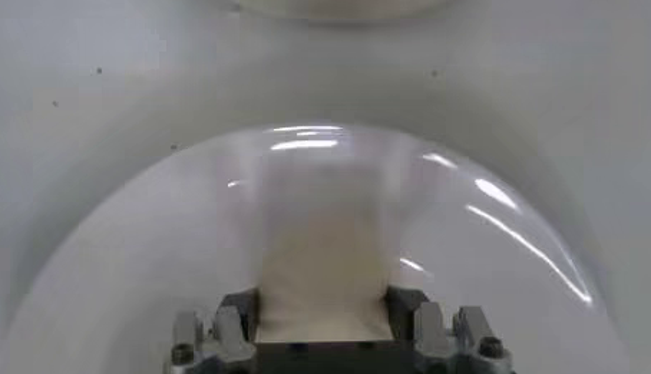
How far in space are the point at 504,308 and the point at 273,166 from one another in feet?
0.471

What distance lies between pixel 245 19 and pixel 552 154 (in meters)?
0.194

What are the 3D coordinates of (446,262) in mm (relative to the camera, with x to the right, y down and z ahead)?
(65, 41, 255)

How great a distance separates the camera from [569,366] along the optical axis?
24.7 cm

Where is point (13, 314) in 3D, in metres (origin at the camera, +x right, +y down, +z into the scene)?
(-0.163, 0.067, 0.239)

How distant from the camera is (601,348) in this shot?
244 millimetres

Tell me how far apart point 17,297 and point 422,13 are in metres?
0.274

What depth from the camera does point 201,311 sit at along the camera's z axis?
242 mm

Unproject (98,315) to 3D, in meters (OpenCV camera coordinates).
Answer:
(-0.113, 0.064, 0.229)

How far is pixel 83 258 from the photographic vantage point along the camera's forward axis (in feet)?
0.738

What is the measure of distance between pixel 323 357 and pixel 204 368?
3.9 cm

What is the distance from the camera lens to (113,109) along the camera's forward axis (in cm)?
25.8

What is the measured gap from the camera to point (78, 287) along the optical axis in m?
0.225

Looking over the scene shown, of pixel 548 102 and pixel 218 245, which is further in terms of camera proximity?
pixel 548 102

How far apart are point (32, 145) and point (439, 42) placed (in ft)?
0.776

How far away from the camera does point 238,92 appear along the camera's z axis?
10.48 inches

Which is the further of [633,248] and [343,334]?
[633,248]

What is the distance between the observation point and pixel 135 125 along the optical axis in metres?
0.258

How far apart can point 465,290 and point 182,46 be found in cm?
20.6

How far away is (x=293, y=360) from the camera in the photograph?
0.519ft

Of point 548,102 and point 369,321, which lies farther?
point 548,102
